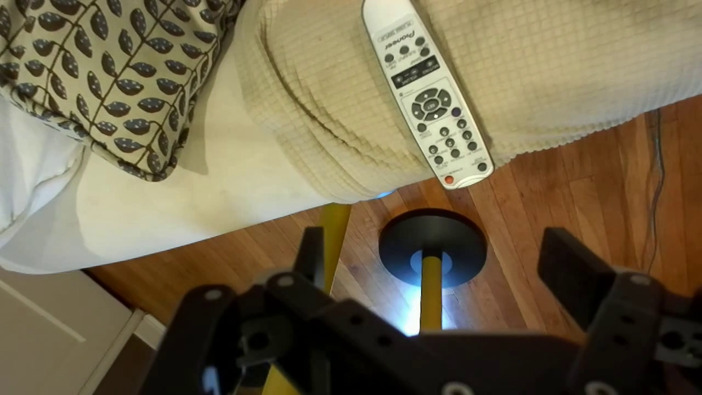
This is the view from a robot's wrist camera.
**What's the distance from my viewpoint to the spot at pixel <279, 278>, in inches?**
roughly 4.5 inches

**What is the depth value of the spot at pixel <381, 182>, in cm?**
roughly 38.5 centimeters

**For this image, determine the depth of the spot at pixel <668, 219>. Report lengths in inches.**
roughly 43.2 inches

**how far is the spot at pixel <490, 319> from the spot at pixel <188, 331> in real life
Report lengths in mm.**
roughly 1539 millimeters

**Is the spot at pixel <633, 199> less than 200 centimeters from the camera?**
yes

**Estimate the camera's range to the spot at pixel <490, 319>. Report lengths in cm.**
roughly 147.6 centimeters

